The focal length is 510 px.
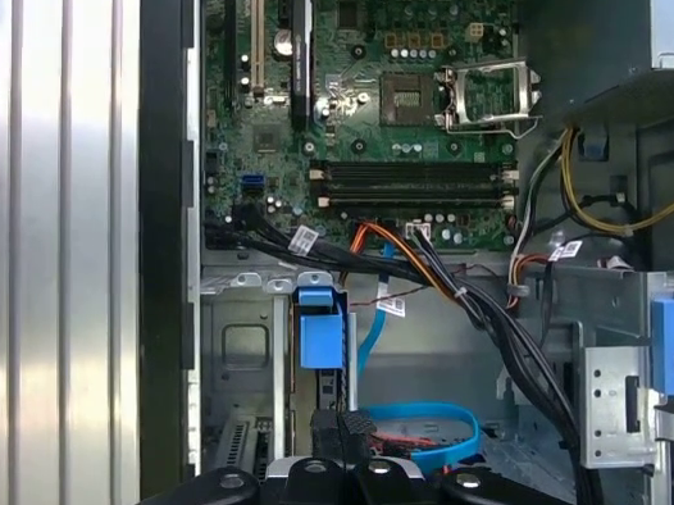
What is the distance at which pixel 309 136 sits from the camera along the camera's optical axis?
393mm

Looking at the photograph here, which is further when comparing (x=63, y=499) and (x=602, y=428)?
(x=63, y=499)

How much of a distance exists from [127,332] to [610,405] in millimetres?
331

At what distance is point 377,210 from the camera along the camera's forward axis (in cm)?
39.2

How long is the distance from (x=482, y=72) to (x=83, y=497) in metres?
0.46

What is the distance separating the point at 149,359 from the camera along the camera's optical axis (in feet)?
0.75

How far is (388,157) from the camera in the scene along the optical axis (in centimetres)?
39.9

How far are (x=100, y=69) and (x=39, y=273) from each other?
0.17m

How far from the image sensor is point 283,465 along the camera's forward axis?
12.2 cm

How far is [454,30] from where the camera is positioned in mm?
403

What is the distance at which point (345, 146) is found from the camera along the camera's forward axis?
396 millimetres

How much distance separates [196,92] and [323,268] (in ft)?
0.47

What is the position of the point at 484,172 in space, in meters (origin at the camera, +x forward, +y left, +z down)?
(0.400, -0.114, -0.062)

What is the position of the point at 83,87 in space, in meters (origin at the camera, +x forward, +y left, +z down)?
(0.392, 0.203, -0.133)

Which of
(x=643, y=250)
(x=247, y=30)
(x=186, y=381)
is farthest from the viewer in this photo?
(x=643, y=250)

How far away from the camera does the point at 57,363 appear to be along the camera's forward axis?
0.39 metres

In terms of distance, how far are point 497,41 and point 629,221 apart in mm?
181

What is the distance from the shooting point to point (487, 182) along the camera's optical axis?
39.9cm

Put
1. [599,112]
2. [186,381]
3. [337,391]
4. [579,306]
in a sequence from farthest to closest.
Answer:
[599,112] > [579,306] > [337,391] > [186,381]

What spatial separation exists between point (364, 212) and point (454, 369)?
0.15 metres

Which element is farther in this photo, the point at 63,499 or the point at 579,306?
the point at 63,499

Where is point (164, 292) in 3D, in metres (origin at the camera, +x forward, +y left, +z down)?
(0.229, 0.079, 0.018)

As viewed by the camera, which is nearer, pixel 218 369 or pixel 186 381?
pixel 186 381
